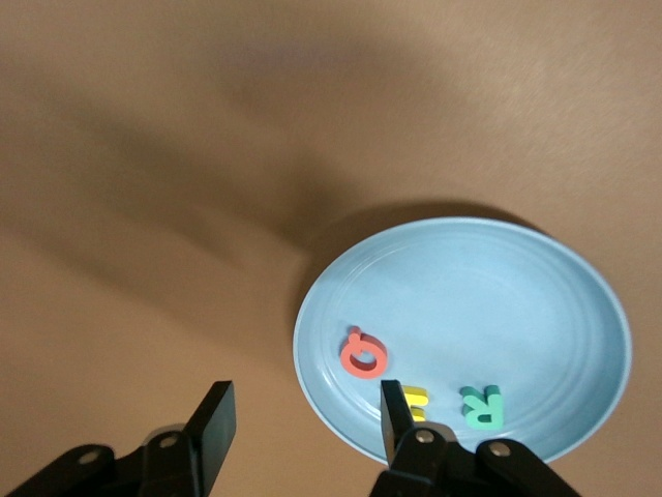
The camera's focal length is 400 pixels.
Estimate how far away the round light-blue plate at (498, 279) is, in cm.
22.7
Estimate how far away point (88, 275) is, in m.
0.295
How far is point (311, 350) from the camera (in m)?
0.269
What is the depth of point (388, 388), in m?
0.145
